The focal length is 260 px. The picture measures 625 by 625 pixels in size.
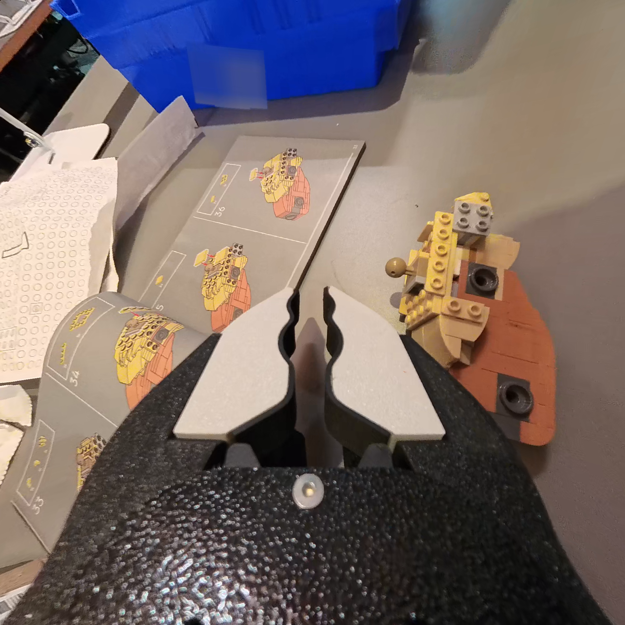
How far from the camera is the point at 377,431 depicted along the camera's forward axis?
0.209 feet

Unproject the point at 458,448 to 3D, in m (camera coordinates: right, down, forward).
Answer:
(0.034, 0.031, 0.060)

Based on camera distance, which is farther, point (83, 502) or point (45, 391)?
point (45, 391)

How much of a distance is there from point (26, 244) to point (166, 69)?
0.679 feet

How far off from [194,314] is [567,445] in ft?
0.701

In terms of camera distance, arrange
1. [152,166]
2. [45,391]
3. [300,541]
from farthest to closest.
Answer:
1. [152,166]
2. [45,391]
3. [300,541]

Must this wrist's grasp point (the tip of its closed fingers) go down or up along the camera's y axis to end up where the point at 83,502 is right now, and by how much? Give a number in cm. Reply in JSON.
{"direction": "down", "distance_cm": 4.8}

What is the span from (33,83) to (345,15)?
1.834 meters

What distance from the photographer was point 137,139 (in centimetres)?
23.7

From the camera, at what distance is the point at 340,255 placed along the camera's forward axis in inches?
6.90

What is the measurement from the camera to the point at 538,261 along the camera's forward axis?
138mm

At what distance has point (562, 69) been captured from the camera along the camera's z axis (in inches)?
6.84

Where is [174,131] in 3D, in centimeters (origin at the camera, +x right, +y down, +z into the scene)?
(-13.4, -17.7, 25.6)

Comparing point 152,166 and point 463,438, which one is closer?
point 463,438

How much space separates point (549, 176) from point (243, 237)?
198mm

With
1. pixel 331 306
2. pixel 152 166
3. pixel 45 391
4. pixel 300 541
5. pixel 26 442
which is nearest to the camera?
pixel 300 541

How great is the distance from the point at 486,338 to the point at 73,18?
408 millimetres

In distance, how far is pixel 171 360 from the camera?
0.142 metres

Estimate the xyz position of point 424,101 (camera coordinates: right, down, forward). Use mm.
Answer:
(85, -160, 199)

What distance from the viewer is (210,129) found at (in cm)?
27.4

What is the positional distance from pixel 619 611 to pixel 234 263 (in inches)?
9.48

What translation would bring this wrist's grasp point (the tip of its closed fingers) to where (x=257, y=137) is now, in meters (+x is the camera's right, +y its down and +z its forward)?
(-0.050, -0.150, 0.098)

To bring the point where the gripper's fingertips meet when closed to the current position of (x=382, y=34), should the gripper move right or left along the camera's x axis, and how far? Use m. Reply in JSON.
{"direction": "right", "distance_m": 0.050}

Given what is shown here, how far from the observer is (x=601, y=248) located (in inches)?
5.17

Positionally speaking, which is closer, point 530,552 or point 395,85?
point 530,552

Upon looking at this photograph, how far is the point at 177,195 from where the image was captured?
0.251 metres

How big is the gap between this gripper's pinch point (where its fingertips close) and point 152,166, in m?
0.235
